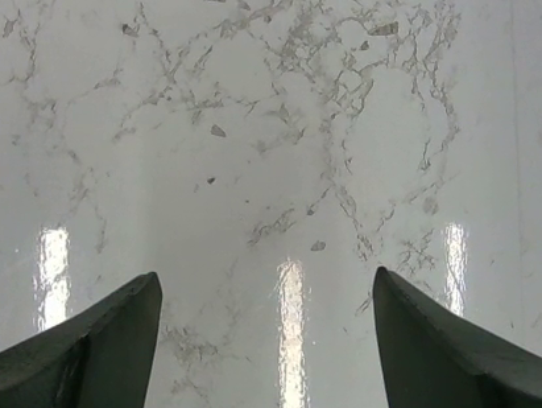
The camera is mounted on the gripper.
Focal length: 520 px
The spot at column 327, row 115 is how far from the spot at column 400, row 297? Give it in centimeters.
26 cm.

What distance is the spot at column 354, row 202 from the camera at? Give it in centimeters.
37 cm.

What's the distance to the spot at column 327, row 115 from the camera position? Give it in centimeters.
37 cm.

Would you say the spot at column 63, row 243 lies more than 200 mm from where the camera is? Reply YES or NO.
YES.

